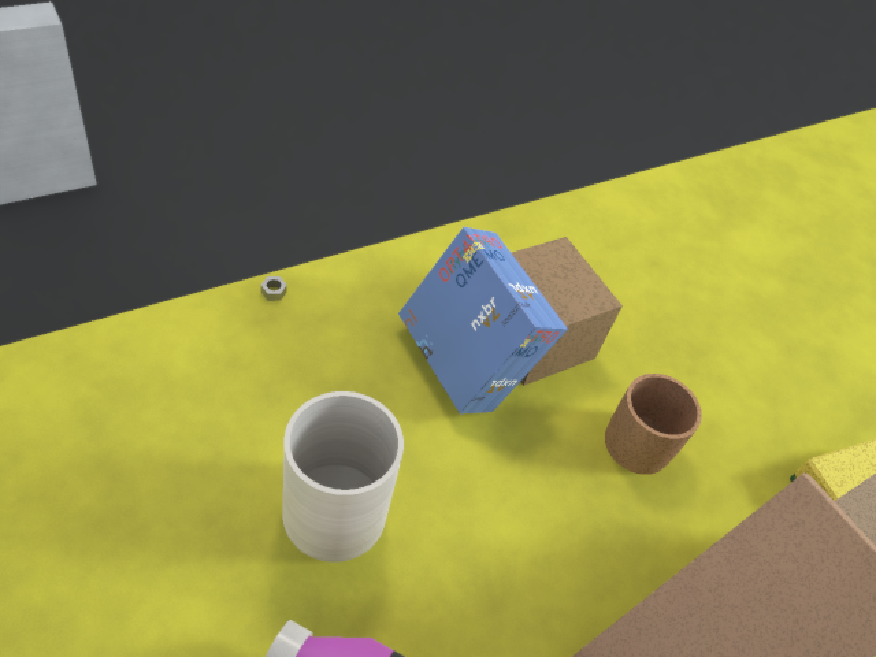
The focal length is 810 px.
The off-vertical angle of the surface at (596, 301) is 90°.
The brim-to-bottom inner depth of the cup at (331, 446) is 3.0 inches.
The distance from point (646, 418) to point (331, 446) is 8.9 inches.
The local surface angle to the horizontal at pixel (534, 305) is 28°.
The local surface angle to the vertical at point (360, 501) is 0°.
